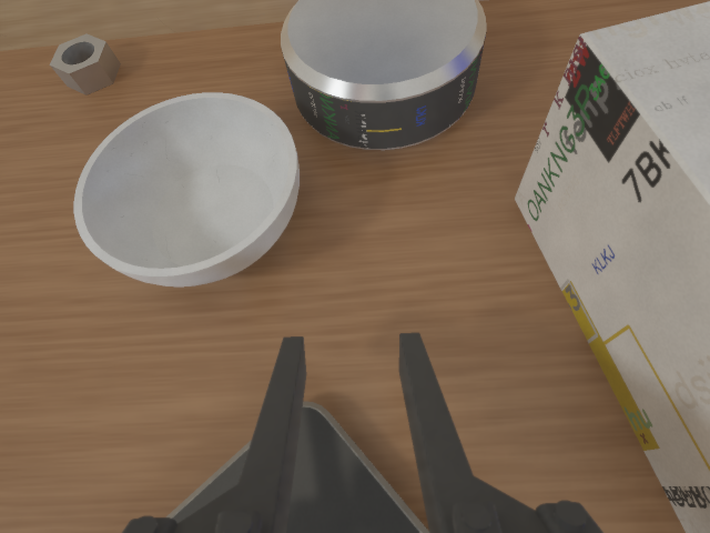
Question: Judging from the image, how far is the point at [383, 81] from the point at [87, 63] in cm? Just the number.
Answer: 15.6

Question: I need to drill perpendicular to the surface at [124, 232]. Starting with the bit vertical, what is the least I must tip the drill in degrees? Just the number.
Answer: 55

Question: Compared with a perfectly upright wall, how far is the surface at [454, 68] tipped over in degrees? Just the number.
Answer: 44

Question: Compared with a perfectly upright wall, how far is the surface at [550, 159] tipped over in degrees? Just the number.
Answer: 0

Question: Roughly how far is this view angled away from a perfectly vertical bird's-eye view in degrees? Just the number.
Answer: 27

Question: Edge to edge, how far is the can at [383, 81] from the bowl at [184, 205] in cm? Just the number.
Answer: 1.8

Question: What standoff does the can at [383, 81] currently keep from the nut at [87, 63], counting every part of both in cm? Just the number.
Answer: 9.8

